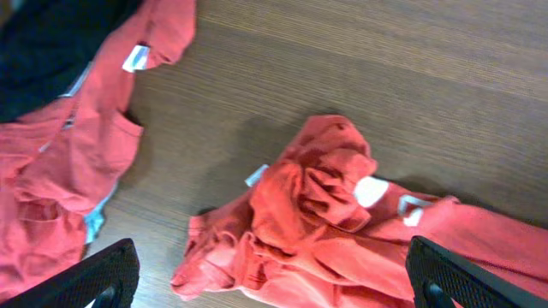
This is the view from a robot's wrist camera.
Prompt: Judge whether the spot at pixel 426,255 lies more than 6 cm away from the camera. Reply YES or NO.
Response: YES

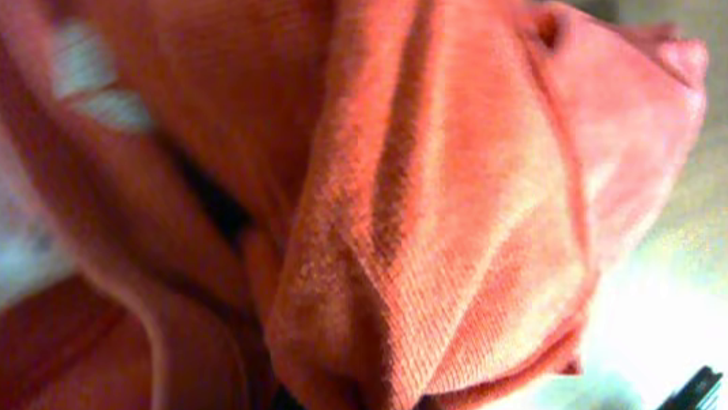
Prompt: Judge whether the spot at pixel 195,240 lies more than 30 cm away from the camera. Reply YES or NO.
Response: NO

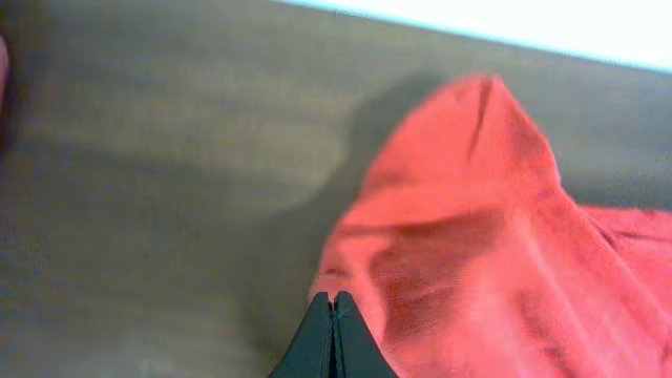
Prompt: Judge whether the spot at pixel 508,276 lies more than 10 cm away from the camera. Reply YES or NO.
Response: YES

